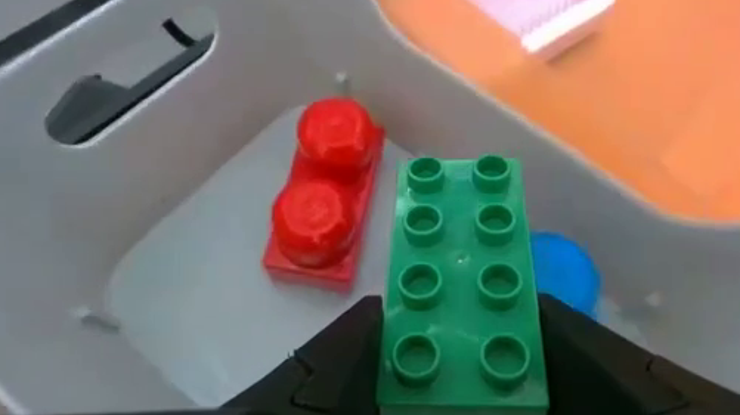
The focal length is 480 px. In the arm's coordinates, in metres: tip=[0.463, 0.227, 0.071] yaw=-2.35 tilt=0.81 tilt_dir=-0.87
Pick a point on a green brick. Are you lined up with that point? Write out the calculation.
Green brick: at (463, 290)
Where the gripper would land if it went straight down: (455, 311)
Gap right in the image ~ -0.001 m
Gap up in the image ~ 0.000 m
Image right, in the arm's axes = (cos(yaw), sin(yaw)) = (cos(-2.35), sin(-2.35)) = (-0.703, -0.711)
Image up, in the arm's axes = (-sin(yaw), cos(yaw)) = (0.711, -0.703)
Move = gap right * image right + gap up * image up = -0.001 * (-0.703, -0.711) + 0.000 * (0.711, -0.703) = (0.001, 0.001) m
Goal = tip + move = (0.463, 0.227) + (0.001, 0.001) = (0.464, 0.228) m
Distance to move = sqrt(0.001**2 + 0.001**2) = 0.001 m
Lined up (within 0.02 m)? 0.001 < 0.02, so yes
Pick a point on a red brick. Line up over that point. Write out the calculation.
Red brick: at (322, 191)
Where the gripper would land if it went straight down: (455, 311)
Gap right in the image ~ -0.036 m
Gap up in the image ~ 0.046 m
Image right, in the arm's axes = (cos(yaw), sin(yaw)) = (cos(-2.35), sin(-2.35)) = (-0.703, -0.711)
Image up, in the arm's axes = (-sin(yaw), cos(yaw)) = (0.711, -0.703)
Move = gap right * image right + gap up * image up = -0.036 * (-0.703, -0.711) + 0.046 * (0.711, -0.703) = (0.058, -0.007) m
Goal = tip + move = (0.463, 0.227) + (0.058, -0.007) = (0.521, 0.220) m
Distance to move = sqrt(0.058**2 + (-0.007)**2) = 0.058 m
Lined up before moving (within 0.02 m)? 0.058 >= 0.02, so no
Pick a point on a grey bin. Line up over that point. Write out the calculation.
Grey bin: at (157, 276)
Where the gripper would land if it went straight down: (455, 311)
Gap right in the image ~ -0.095 m
Gap up in the image ~ 0.028 m
Image right, in the arm's axes = (cos(yaw), sin(yaw)) = (cos(-2.35), sin(-2.35)) = (-0.703, -0.711)
Image up, in the arm's axes = (-sin(yaw), cos(yaw)) = (0.711, -0.703)
Move = gap right * image right + gap up * image up = -0.095 * (-0.703, -0.711) + 0.028 * (0.711, -0.703) = (0.087, 0.048) m
Goal = tip + move = (0.463, 0.227) + (0.087, 0.048) = (0.550, 0.275) m
Distance to move = sqrt(0.087**2 + 0.048**2) = 0.099 m
Lined up before moving (within 0.02 m)? 0.099 >= 0.02, so no
